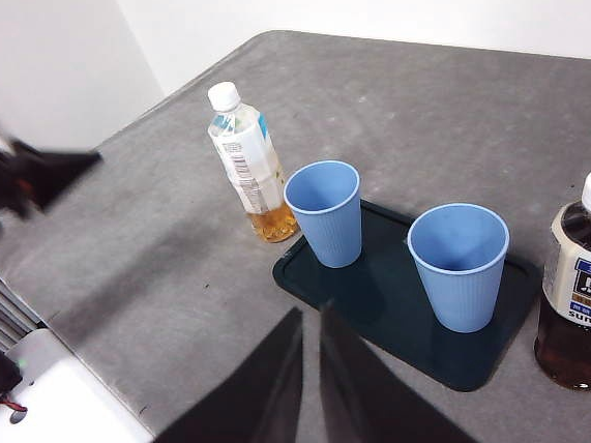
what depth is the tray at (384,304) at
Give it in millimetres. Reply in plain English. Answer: From where the picture was taken, the tray at (384,304) is about 499 millimetres away.
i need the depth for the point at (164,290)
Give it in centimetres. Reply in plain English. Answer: The point at (164,290) appears at a camera distance of 60.8 centimetres.
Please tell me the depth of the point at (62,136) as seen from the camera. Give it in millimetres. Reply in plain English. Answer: In this image, the depth of the point at (62,136) is roughly 1374 millimetres.
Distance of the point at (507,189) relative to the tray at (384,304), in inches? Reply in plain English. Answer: The estimated distance from the point at (507,189) to the tray at (384,304) is 8.7 inches.
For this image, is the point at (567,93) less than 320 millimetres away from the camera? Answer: no
